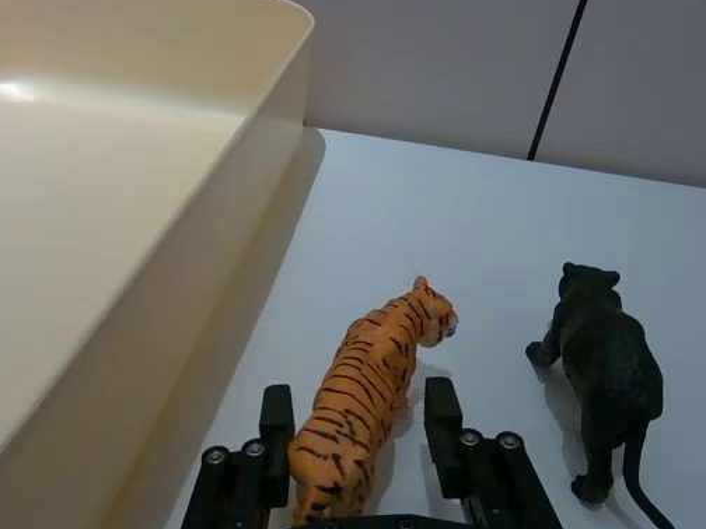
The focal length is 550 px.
1. Checking: how far is the surface at (308, 304) from the surface at (666, 212) in inches?
8.9 inches
2. Say the depth of the surface at (308, 304). Give it in inches.
10.3 inches
3. Please estimate how far the surface at (334, 73) lies from the surface at (332, 263). Give it in inches.
5.8 inches
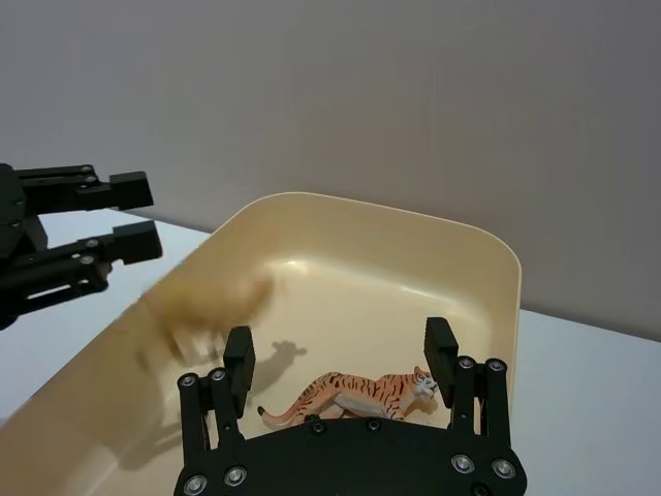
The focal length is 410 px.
4. Checking: how far is the surface at (175, 231) from the surface at (326, 216) in inches?
9.5 inches
5. Say the depth of the surface at (544, 285). Give it in inches.
13.6 inches
6. Please estimate how far the surface at (494, 159) lies from the surface at (492, 352). Give it in inches.
5.8 inches
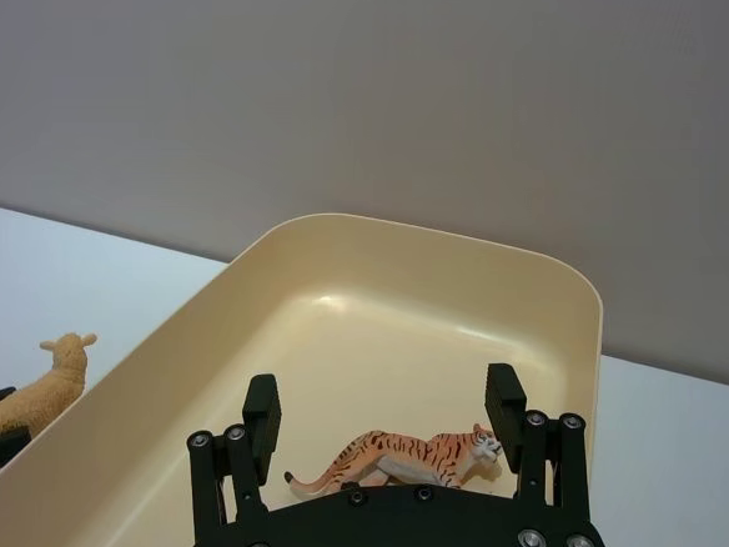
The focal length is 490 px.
7. Checking: how far is the surface at (24, 301) from the surface at (296, 3) in inches?
15.1 inches
8. Say the depth of the surface at (206, 121). Give it in inches.
15.7 inches
9. Please estimate how far the surface at (174, 66) lies from the surface at (206, 121). Give it in inches.
1.8 inches
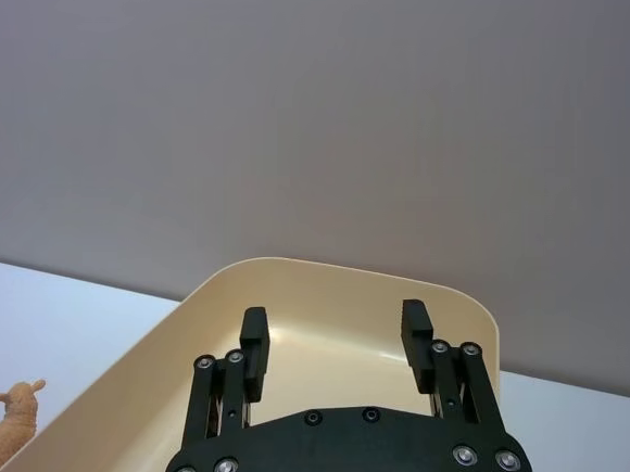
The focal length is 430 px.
10. Checking: how far is the surface at (621, 173) from the surface at (327, 10) in inches?
8.3 inches
11. Say the depth of the surface at (536, 305). Give it in inches.
12.7 inches
12. Please estimate how far the surface at (45, 191) lies from the surface at (536, 305). Give it in inches.
20.3 inches
